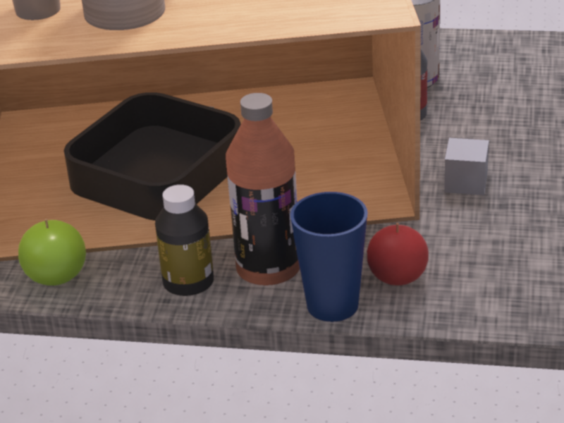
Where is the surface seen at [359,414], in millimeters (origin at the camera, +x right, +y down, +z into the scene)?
(129, 335, 2303)

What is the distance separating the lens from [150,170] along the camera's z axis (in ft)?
5.138

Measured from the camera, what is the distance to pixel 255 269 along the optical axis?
1.388 metres

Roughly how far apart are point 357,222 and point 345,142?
0.936 ft

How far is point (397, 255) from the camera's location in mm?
1349

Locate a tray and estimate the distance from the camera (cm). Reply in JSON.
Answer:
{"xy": [150, 152], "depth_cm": 159.6}

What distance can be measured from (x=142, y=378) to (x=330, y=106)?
89.8cm

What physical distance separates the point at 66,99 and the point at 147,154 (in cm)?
16.5

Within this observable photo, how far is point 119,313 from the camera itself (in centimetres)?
137.3

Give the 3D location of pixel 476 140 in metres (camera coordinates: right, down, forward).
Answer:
(0.211, -0.077, 1.516)

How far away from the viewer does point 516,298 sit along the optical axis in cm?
135.9

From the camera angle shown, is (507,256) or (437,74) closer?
(507,256)

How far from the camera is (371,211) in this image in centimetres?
148.2

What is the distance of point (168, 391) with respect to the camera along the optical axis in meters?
2.373

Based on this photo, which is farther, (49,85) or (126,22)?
(49,85)

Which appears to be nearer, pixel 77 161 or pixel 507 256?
pixel 507 256

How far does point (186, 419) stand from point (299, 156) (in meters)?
0.861

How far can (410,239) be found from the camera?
4.453 feet
